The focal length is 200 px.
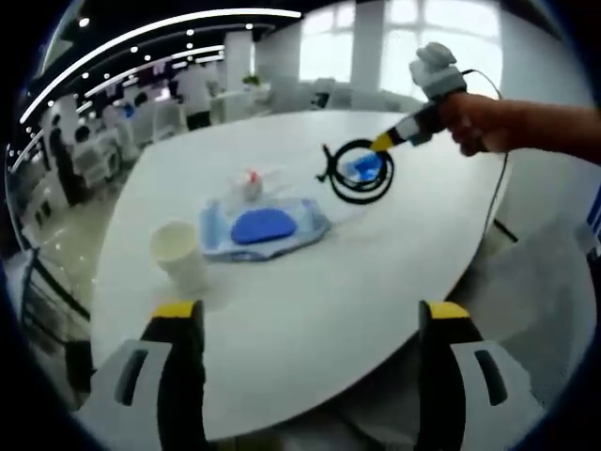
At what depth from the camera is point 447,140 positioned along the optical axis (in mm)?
1056

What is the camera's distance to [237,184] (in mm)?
356

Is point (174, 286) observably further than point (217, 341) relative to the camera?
Yes

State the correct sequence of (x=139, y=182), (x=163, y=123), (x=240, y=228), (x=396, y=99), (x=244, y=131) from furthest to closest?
(x=396, y=99), (x=163, y=123), (x=244, y=131), (x=139, y=182), (x=240, y=228)

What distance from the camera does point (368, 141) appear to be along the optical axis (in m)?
0.288

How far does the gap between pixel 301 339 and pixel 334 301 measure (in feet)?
0.221

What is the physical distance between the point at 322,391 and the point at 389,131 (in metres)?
0.332

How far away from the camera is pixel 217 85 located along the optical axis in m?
3.876

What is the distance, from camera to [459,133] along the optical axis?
178 millimetres

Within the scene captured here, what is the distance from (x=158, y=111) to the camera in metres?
1.487

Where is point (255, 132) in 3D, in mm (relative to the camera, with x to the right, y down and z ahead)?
(-223, -372, 770)

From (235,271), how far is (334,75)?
3.924 m

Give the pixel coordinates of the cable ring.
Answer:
(364, 167)

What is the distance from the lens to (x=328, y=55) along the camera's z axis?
284.2 centimetres

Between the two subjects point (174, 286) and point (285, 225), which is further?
point (285, 225)

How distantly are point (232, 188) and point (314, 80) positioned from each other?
309.2cm

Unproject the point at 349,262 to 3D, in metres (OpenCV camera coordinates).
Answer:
(0.063, 0.063, 0.293)

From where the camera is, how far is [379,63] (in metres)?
2.105
